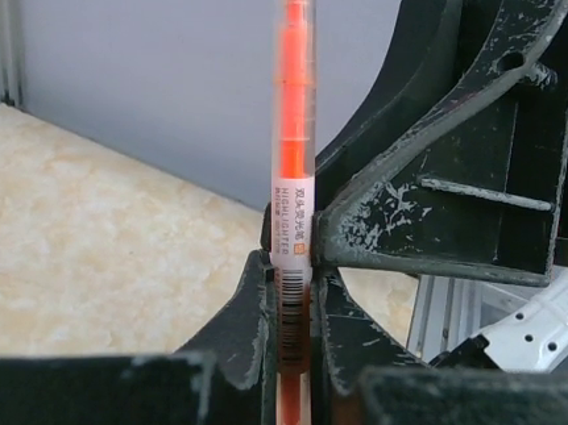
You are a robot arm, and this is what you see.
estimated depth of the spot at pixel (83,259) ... 62 centimetres
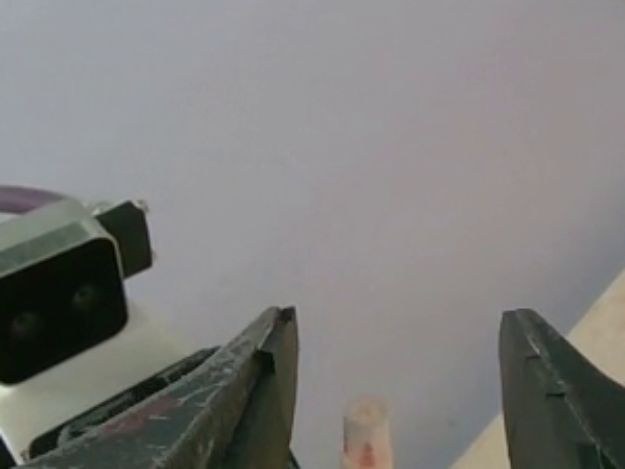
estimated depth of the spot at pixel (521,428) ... 11 centimetres
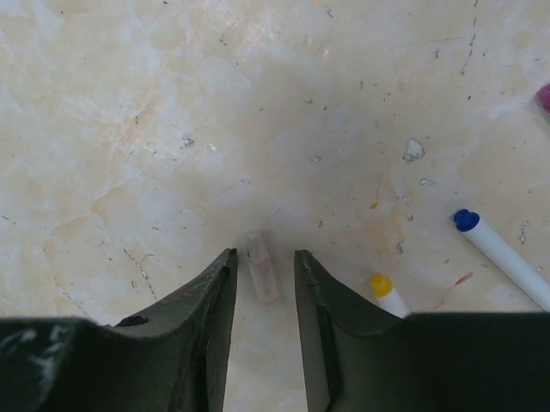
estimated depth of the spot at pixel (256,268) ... 15 centimetres
